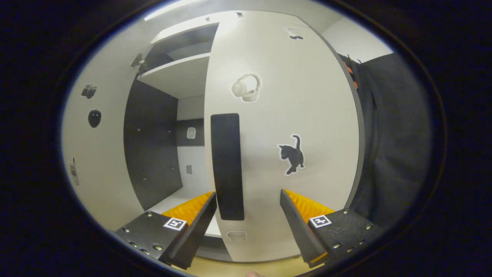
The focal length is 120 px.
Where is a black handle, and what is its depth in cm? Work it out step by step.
Pixel: (227, 165)
Opposite edges: (213, 168), (241, 166)
Apparent size = sqrt((241 - 213)^2 + (168 - 166)^2) = 28 px
True size: about 3.2 cm
Depth = focal length * true size / apparent size = 120 * 3.2 / 28 = 13.7 cm
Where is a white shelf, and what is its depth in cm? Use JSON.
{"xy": [180, 77], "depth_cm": 29.4}
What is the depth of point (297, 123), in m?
0.155
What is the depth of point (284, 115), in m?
0.156
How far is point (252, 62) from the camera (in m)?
0.156
